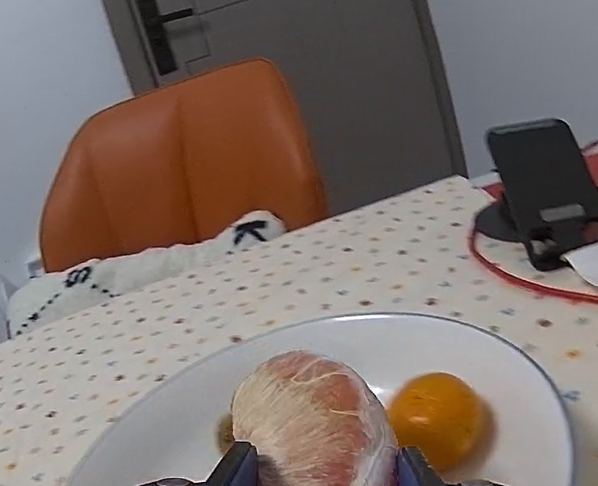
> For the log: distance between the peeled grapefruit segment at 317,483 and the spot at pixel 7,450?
314 mm
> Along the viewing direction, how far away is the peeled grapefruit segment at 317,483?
125 mm
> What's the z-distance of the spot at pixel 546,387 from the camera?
204 mm
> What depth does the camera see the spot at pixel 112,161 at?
884 mm
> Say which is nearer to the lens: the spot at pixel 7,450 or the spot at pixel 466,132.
The spot at pixel 7,450
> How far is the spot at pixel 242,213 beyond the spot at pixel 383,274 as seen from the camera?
389 mm
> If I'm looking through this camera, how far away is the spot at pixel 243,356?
301 mm
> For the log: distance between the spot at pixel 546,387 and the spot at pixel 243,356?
154 mm
